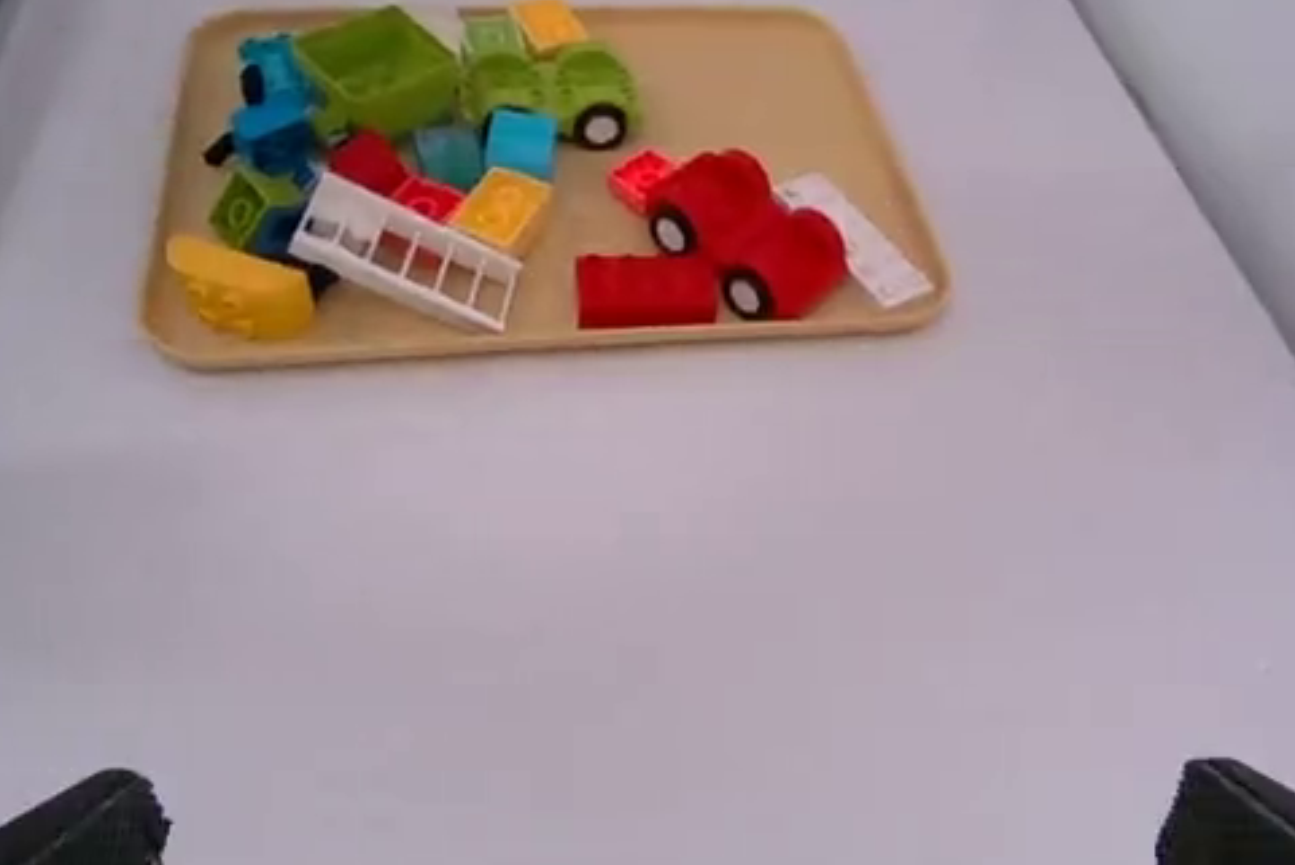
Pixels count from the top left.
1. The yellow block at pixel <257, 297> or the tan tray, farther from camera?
The tan tray
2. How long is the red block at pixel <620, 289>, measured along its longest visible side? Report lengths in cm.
Approximately 6.4 cm
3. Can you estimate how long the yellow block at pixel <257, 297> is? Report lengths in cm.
Approximately 5.8 cm
